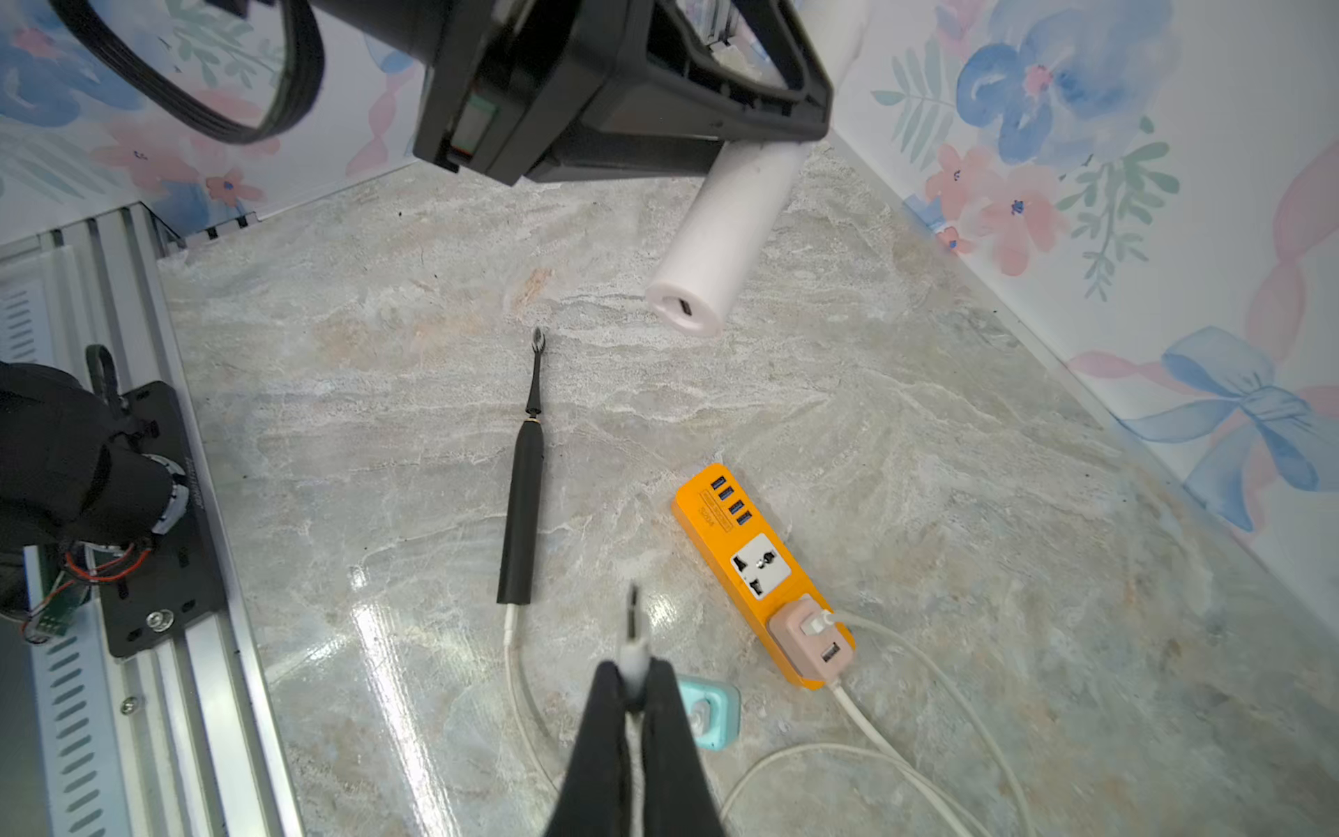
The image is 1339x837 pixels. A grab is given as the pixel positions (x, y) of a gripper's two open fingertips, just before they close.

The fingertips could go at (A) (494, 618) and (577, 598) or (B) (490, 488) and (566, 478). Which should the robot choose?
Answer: B

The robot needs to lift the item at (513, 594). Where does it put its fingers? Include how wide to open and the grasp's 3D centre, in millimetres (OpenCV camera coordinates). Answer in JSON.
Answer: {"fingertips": [[499, 508], [553, 510]], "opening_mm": 43, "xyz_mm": [-92, 68, 379]}

